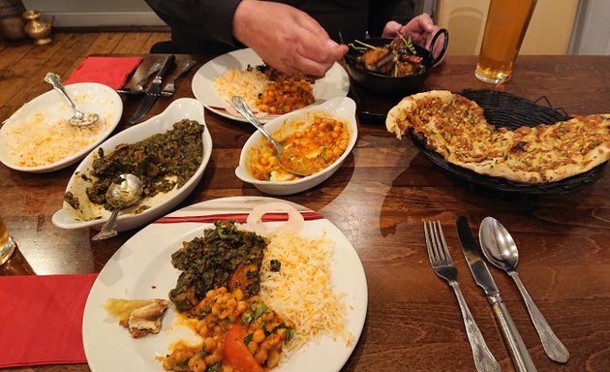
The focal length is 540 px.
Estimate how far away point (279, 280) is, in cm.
56.8
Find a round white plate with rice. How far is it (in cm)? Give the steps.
Location: (253, 83)
Edge pixels: (191, 83), (348, 83)
Apparent size = 348 - 191 = 157 px
Real size ~ 25.9 cm
Distance from the camera = focal length * real size / apparent size = 540 * 25.9 / 157 = 89.1 cm
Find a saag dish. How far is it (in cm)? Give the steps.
Location: (151, 162)
Edge pixels: (86, 190), (202, 143)
Apparent size = sqrt((202 - 86)**2 + (190 - 143)**2) = 125 px
Real size ~ 16.4 cm
Distance from the camera = focal length * real size / apparent size = 540 * 16.4 / 125 = 70.8 cm
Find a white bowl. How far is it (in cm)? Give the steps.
Location: (145, 204)
Edge pixels: (62, 228), (201, 117)
Apparent size = sqrt((201 - 62)**2 + (228 - 117)**2) = 178 px
Real size ~ 21.6 cm
Distance from the camera = focal length * real size / apparent size = 540 * 21.6 / 178 = 65.5 cm
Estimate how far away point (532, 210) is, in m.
0.66
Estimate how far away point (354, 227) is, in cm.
65.1
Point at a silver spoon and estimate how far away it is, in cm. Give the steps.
Location: (507, 263)
Edge pixels: (484, 219), (562, 362)
Apparent size = sqrt((562 - 484)**2 + (362 - 219)**2) = 163 px
Real size ~ 18.2 cm
Distance from the camera = focal length * real size / apparent size = 540 * 18.2 / 163 = 60.3 cm
